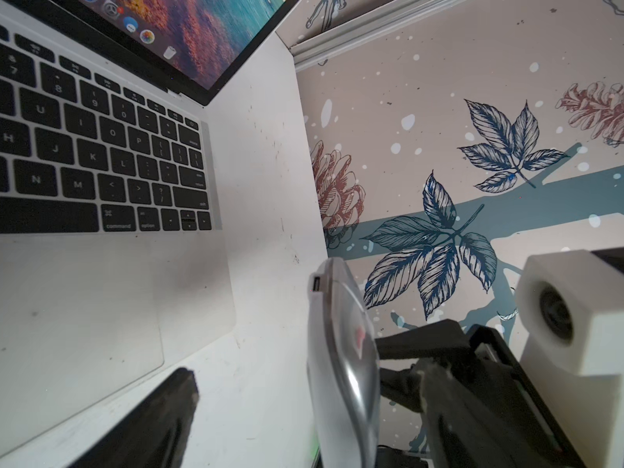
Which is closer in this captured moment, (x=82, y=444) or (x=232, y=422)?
(x=82, y=444)

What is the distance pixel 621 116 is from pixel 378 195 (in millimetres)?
470

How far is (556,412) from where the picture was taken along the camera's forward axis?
0.117 metres

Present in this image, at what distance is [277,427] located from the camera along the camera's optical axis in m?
0.324

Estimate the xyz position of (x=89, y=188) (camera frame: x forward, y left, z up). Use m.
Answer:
(0.161, 0.138, 0.026)

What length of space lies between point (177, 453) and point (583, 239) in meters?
0.749

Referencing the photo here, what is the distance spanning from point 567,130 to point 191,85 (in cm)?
69.3

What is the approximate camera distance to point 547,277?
9.7 centimetres

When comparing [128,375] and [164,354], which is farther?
[164,354]

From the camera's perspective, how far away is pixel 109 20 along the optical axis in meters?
0.171

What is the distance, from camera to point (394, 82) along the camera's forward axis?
0.619 m

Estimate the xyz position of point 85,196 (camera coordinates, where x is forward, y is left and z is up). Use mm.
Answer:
(159, 138, 21)

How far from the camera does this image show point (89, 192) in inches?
6.37

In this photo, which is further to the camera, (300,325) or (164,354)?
(300,325)

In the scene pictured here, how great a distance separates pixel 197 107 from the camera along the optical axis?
0.270m

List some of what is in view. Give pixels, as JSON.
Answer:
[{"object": "wireless mouse", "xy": [341, 365]}]

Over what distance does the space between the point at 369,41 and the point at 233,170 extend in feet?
1.736

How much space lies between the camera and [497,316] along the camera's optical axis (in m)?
0.606
